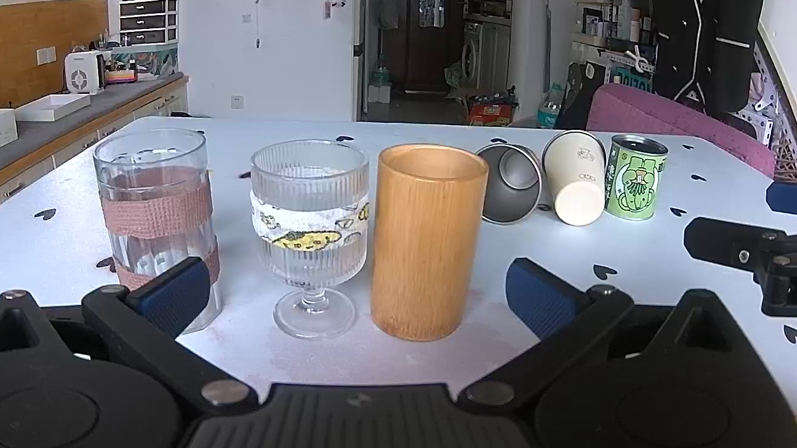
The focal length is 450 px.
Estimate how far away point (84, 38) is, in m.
2.337
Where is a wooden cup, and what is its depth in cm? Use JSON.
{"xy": [430, 191], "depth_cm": 25.0}
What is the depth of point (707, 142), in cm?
74.1
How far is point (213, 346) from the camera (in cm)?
27.1
